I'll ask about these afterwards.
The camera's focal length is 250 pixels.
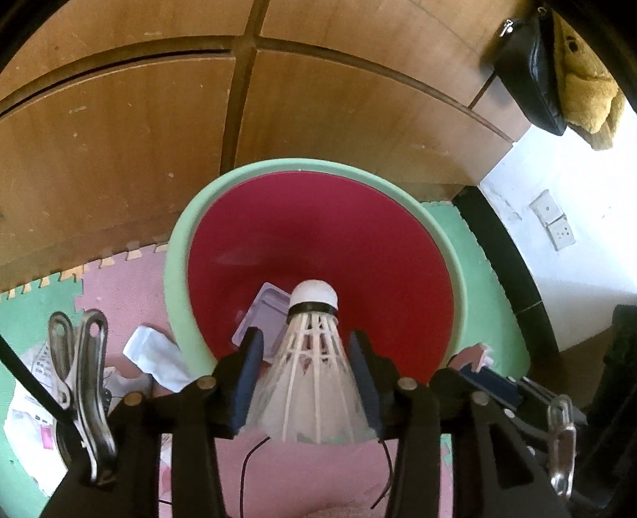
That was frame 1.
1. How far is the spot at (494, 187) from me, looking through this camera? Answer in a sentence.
The spot at (494, 187) has a depth from the camera of 68.4 centimetres.
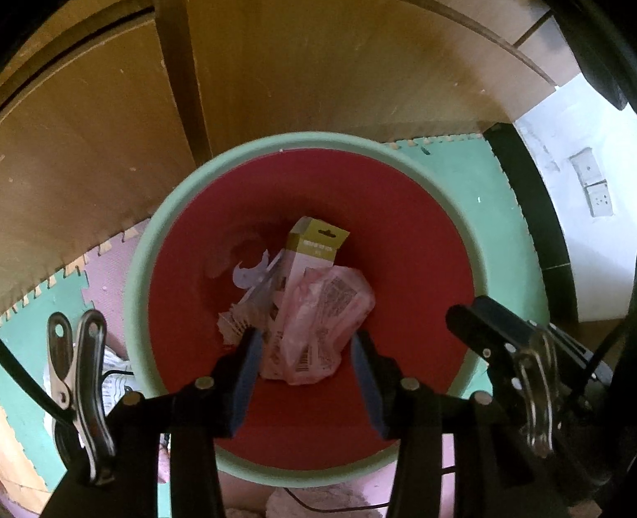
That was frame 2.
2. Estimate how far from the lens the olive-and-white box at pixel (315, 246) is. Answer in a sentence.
The depth of the olive-and-white box at pixel (315, 246) is 28.8 centimetres.
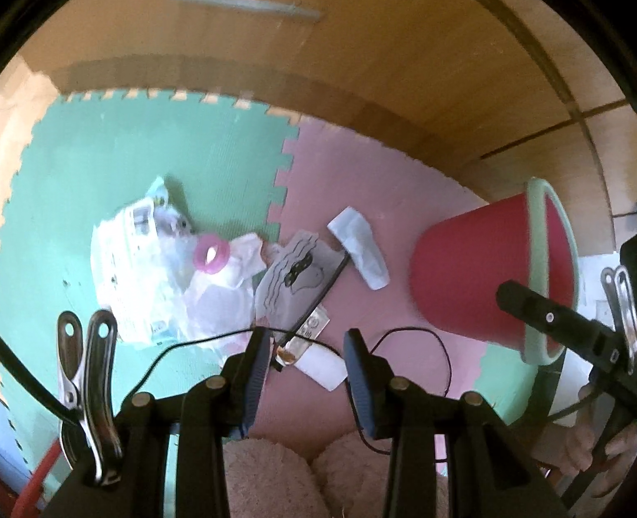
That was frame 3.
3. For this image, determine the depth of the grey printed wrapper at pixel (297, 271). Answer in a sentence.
The z-distance from the camera to the grey printed wrapper at pixel (297, 271) is 31.0 centimetres.
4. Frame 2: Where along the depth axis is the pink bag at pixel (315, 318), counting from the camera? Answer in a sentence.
Judging by eye, the pink bag at pixel (315, 318) is 26.6 centimetres from the camera.
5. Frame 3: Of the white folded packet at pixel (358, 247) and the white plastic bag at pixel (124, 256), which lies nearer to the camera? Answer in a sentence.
Of the white folded packet at pixel (358, 247) and the white plastic bag at pixel (124, 256), the shallower in depth is the white plastic bag.
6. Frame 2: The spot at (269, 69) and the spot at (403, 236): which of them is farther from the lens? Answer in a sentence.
Out of the spot at (269, 69) and the spot at (403, 236), the one further from the camera is the spot at (403, 236).
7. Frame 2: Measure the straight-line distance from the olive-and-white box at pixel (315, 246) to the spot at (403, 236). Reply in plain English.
Straight-line distance, the olive-and-white box at pixel (315, 246) to the spot at (403, 236): 10.2 centimetres.
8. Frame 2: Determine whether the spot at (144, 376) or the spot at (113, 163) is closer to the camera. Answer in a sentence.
The spot at (144, 376) and the spot at (113, 163) differ in depth, and the closer of them is the spot at (144, 376).
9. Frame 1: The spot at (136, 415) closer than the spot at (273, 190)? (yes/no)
Yes.
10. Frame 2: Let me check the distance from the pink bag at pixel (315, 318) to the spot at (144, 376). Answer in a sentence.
Taking depth into account, the pink bag at pixel (315, 318) and the spot at (144, 376) are 19.0 centimetres apart.
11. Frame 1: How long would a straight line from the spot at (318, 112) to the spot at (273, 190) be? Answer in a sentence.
As the crow flies, the spot at (318, 112) to the spot at (273, 190) is 12.5 centimetres.
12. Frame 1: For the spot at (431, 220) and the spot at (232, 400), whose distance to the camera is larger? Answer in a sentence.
Of the pair the spot at (431, 220) and the spot at (232, 400), the one farther out is the spot at (431, 220).
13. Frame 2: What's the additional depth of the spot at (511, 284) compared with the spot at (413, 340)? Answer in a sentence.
Compared with the spot at (413, 340), the spot at (511, 284) is farther from the lens by 29.4 centimetres.
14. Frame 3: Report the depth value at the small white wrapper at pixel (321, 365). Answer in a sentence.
The camera sees the small white wrapper at pixel (321, 365) at a depth of 34.7 centimetres.
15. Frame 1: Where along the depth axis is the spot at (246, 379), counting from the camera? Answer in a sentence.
Measured from the camera, the spot at (246, 379) is 8.7 centimetres away.
